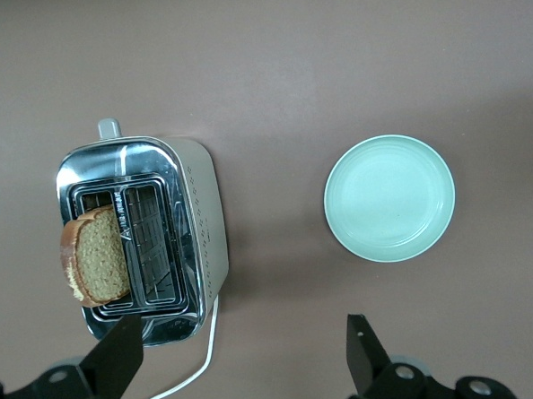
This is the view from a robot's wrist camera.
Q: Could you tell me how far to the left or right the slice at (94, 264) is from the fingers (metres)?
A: 0.179 metres left
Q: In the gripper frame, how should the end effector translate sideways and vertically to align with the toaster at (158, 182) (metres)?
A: 0.112 metres left / 0.051 metres up
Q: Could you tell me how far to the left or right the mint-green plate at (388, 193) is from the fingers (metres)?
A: 0.201 metres right
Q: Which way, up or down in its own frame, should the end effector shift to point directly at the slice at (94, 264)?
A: down
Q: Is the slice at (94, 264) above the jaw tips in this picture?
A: yes
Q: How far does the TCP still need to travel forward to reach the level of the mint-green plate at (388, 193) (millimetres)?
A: about 389 millimetres
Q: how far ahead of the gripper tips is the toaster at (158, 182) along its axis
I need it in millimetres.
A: about 227 millimetres
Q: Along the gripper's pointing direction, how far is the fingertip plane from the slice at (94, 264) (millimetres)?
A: about 211 millimetres
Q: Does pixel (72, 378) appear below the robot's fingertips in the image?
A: yes
